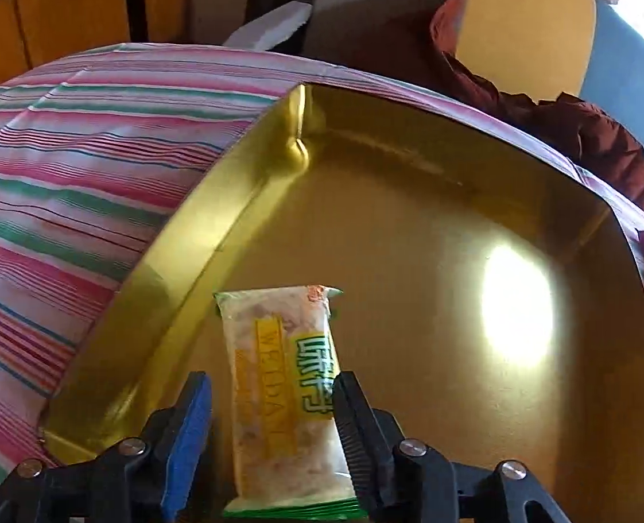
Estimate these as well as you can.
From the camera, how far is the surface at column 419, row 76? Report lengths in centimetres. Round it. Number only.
60

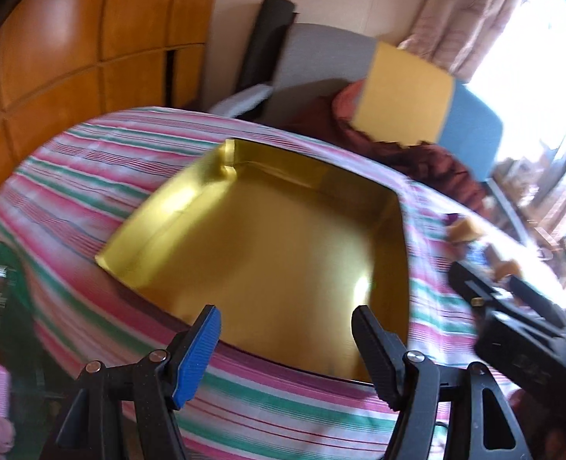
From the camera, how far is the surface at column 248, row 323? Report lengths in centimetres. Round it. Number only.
20

